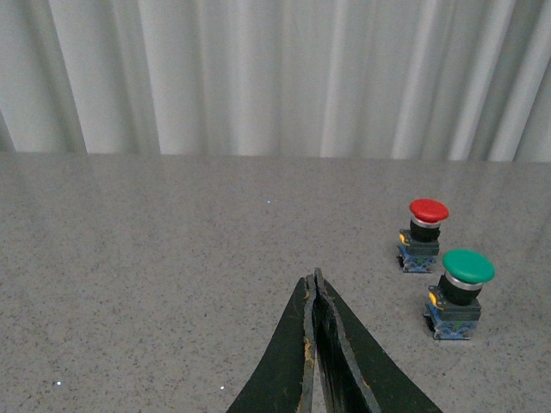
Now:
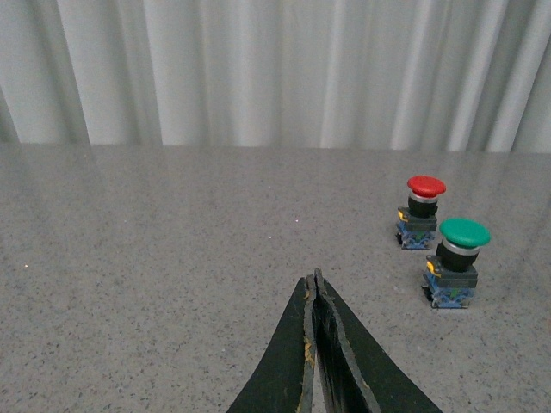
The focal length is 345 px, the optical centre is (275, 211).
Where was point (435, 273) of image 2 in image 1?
[437, 306]
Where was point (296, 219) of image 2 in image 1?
[296, 239]
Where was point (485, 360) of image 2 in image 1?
[488, 400]
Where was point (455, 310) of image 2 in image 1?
[457, 341]
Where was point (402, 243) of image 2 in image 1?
[403, 266]
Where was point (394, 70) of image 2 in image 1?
[396, 79]
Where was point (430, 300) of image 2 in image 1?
[432, 331]
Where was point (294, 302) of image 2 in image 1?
on the gripper
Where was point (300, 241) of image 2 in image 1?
[299, 263]
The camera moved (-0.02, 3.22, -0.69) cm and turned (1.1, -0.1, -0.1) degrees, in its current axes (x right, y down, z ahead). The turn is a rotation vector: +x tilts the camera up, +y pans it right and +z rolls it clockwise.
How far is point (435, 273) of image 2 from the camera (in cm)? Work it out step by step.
Match in image 1: (437, 306)
Lens distortion: small
Without the rotation = (437, 306) rotated by (-1.1, 0.1, 0.1) degrees = (438, 314)
Shift in y = 314 - 273 = 41 px
Pixels from centre = 314 - 211 = 103 px
Depth = (focal length * move down - pixels from centre * move ahead) / shift = (345 * 3.22 - 103 * (-0.69)) / 41 = (1110.9 - (-71.07)) / 41 = 1181.97 / 41 = 28.8 cm
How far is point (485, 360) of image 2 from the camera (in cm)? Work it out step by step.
Match in image 1: (488, 400)
Lens distortion: small
Without the rotation = (488, 400) rotated by (-1.1, 0.1, 0.1) degrees = (491, 409)
Shift in y = 409 - 360 = 49 px
Pixels from centre = 409 - 211 = 198 px
Depth = (focal length * move down - pixels from centre * move ahead) / shift = (345 * 3.22 - 198 * (-0.69)) / 49 = (1110.9 - (-136.62)) / 49 = 1247.52 / 49 = 25.5 cm
